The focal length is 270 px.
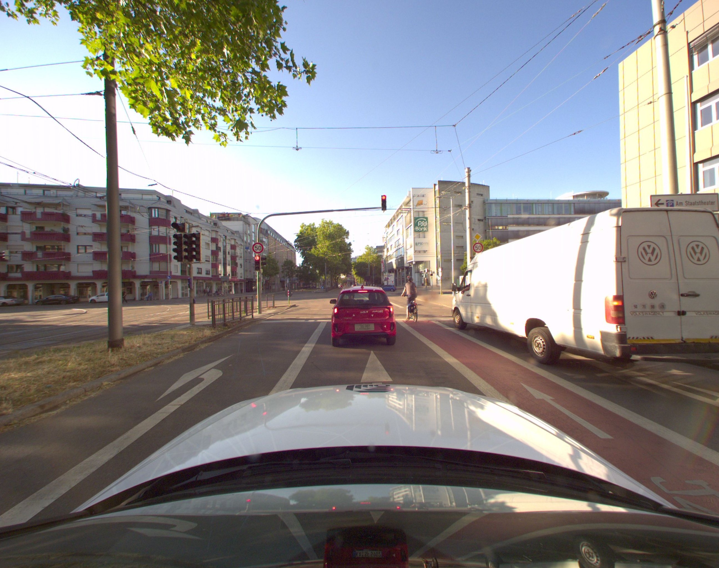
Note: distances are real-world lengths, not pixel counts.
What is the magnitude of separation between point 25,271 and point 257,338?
2190 inches

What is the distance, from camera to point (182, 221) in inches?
422

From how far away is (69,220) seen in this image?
4003 centimetres

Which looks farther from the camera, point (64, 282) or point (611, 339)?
point (64, 282)

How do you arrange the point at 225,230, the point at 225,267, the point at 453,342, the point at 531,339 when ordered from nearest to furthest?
1. the point at 531,339
2. the point at 453,342
3. the point at 225,267
4. the point at 225,230

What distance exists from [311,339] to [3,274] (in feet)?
189

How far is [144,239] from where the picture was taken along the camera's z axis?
4219 centimetres

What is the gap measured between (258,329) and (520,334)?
7.84 meters

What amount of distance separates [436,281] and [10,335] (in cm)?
6606

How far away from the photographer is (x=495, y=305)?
6.75 m

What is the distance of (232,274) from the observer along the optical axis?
70.2 m

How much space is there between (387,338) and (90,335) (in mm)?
10790

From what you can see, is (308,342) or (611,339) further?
(308,342)

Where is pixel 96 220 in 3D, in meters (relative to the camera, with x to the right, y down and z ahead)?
(-39.32, -9.01, 39.47)

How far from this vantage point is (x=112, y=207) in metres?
5.92

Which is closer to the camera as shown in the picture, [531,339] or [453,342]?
[531,339]

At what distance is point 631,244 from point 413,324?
22.5ft

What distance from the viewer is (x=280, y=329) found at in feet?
30.5

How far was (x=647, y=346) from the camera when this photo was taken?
147 inches

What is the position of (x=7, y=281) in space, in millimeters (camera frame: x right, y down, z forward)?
(-51151, -66, 38567)

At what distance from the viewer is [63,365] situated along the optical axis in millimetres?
4698

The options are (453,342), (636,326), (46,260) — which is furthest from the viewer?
(46,260)

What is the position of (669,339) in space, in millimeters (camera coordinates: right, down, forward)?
(4237, 785, 3736)
